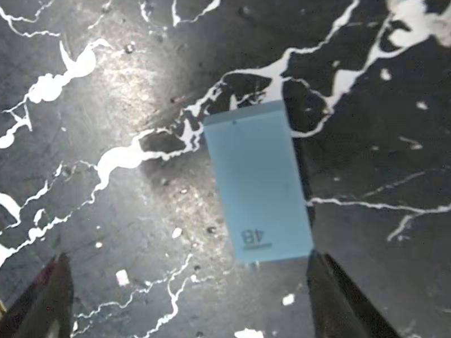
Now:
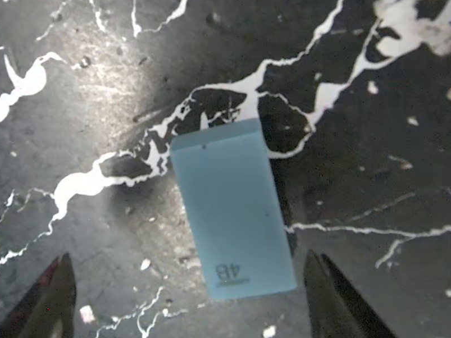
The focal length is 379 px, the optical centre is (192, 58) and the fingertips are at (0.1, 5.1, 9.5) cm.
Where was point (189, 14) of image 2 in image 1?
[223, 7]
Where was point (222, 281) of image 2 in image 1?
[247, 245]
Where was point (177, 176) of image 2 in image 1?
[209, 151]
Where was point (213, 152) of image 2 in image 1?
[241, 131]
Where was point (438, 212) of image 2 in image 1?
[445, 190]
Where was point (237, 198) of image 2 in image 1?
[261, 172]
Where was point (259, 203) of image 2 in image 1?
[281, 178]
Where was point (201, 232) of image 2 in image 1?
[229, 203]
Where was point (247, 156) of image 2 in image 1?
[271, 135]
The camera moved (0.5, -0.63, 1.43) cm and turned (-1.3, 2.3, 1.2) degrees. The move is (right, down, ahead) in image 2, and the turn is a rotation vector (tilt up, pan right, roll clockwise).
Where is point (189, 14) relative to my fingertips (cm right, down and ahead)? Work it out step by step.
Match in image 1: (223, 7)
Lens distortion: small
Without the rotation = (223, 7) rotated by (1.3, -2.3, -1.2) degrees = (207, -2)
Shift in x = 207 - 189 = 18 px
Pixels from centre = 207 - 192 = 15 px
Depth = (focal length × move right - pixels from centre × move ahead) / shift = (379 × 0.5 - 15 × 1.43) / 18 = (189.5 - 21.45) / 18 = 168.05 / 18 = 9.3 cm
Right of the camera = (x - centre x) × depth / focal length = (189 - 192) × 9.3 / 379 = -0.1 cm
Down from the camera = (y - centre y) × depth / focal length = (14 - 58) × 9.3 / 379 = -1.1 cm
Offset = (right, down, depth) - fingertips = (-0.1, -1.1, 9.3) - (0.1, 5.1, 9.5) = (-0.2, -6.2, -0.2) cm
Between the fingers? no
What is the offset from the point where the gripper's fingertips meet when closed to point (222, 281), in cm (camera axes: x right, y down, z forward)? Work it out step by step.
Match in image 1: (247, 245)
Lens distortion: small
Without the rotation = (247, 245) rotated by (1.3, -2.3, -1.2) degrees = (235, 232)
Shift in y = 232 - 281 = -49 px
Pixels from centre = 232 - 58 = 174 px
Depth = (focal length × move down - pixels from centre × move ahead) / shift = (379 × (-0.63) - 174 × 1.43) / (-49) = (-238.77 - 248.82) / (-49) = -487.59 / (-49) = 10.0 cm
Right of the camera ≈ 0.8 cm
Down from the camera ≈ 5.5 cm
Offset = (right, down, depth) - fingertips = (0.8, 5.5, 10.0) - (0.1, 5.1, 9.5) = (0.7, 0.4, 0.5) cm
Between the fingers? yes
